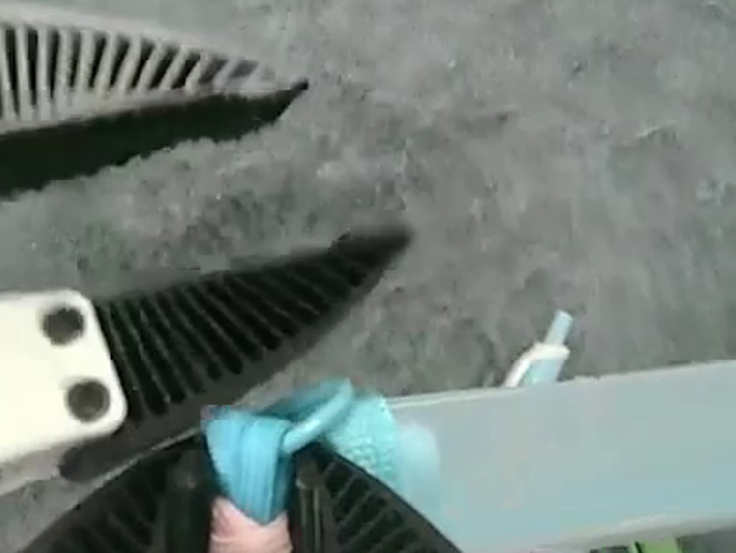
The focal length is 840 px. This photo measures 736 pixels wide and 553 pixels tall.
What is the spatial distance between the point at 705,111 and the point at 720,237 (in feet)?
0.133

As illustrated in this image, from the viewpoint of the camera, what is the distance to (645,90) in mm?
279

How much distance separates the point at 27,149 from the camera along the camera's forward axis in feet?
0.419

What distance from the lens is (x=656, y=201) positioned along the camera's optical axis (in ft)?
0.923

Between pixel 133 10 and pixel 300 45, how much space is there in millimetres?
50

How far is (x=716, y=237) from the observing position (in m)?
0.286

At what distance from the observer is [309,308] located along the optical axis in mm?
141

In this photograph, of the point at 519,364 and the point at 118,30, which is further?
the point at 519,364

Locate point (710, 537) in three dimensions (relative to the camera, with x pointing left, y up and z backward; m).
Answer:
(-0.116, -0.089, -0.292)

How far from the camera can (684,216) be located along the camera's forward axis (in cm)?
28.3

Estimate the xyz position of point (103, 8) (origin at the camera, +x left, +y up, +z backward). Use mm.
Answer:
(77, 78, -249)

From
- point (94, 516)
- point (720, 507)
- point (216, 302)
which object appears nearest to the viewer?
point (94, 516)

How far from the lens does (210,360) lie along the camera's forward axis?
0.129 meters

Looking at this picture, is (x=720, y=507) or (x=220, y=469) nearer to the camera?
(x=220, y=469)

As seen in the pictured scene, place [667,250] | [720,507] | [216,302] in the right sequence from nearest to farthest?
[216,302]
[720,507]
[667,250]

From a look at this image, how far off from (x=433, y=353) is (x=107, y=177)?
114mm

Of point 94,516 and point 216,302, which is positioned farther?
point 216,302

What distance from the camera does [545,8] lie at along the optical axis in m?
0.272

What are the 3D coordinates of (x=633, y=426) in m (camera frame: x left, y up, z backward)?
(-0.049, -0.028, -0.157)

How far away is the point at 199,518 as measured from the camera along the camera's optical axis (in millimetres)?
115

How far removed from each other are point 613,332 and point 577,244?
0.103ft

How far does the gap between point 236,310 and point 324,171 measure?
0.431 ft

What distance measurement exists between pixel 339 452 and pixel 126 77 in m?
0.071
